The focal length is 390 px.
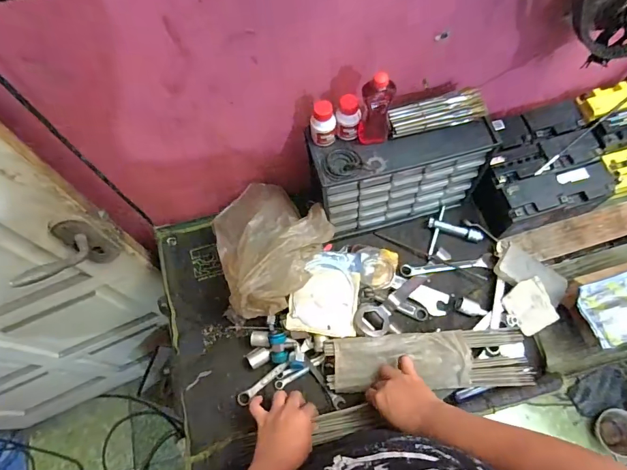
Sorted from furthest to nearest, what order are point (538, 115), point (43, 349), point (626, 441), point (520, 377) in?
point (626, 441) → point (43, 349) → point (538, 115) → point (520, 377)

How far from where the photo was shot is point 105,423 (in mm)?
1338

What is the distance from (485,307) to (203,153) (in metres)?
0.591

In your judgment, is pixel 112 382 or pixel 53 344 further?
pixel 112 382

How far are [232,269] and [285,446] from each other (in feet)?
0.905

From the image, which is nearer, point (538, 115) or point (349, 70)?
point (349, 70)

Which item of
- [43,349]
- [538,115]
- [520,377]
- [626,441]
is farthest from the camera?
[626,441]

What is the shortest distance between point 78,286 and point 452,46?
0.834 metres

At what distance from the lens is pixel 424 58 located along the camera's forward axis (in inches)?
25.15

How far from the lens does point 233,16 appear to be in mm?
499

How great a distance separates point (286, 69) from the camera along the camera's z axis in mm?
590

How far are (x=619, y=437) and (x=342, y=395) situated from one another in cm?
114.9

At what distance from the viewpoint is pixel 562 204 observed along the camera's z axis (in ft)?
2.288

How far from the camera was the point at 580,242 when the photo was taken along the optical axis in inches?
29.74

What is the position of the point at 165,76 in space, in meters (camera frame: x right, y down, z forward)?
(-0.199, -0.211, 0.554)

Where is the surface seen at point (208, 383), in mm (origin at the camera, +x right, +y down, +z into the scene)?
(-186, 266, 691)

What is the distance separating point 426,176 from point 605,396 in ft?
3.867

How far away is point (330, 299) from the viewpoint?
704 mm

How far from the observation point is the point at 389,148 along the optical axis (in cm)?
64.1

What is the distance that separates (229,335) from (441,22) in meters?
0.627

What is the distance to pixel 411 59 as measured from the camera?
633 mm

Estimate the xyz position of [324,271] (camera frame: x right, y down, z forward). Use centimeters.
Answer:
(2.2, 7.0, 72.5)

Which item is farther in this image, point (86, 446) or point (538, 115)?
point (86, 446)
